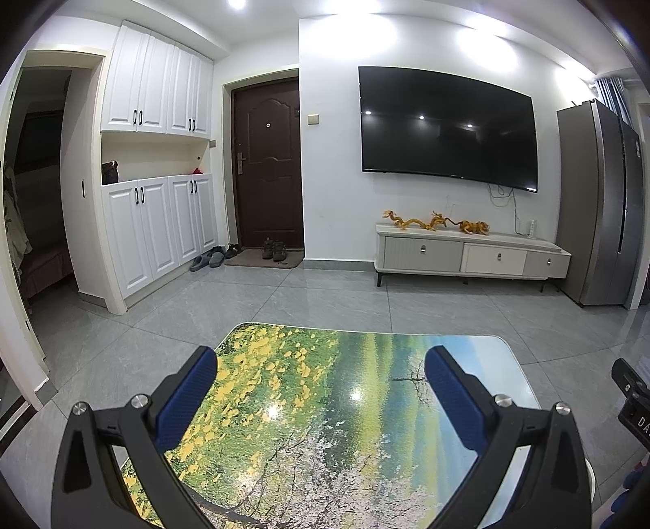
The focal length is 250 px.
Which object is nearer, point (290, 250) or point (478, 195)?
point (478, 195)

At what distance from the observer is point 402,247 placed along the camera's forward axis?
1.687 m

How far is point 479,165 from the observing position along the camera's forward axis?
62.42 inches

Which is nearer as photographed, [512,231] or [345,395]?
[345,395]

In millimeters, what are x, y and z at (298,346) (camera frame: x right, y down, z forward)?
(-50, 154, 454)

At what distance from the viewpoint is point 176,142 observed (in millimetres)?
1999

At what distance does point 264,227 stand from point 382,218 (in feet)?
4.793

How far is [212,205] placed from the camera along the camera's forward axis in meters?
2.528

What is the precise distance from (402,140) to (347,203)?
0.664 m

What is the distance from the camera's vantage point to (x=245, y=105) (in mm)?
2377

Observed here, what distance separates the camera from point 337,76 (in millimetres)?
1619

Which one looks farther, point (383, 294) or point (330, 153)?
point (330, 153)

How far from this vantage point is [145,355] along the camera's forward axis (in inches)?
39.28

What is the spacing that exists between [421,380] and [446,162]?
178.4 centimetres

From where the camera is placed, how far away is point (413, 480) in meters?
0.192

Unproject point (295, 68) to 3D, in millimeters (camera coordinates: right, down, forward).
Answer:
(-296, -2011, 1975)

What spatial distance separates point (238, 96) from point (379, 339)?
10.052 ft

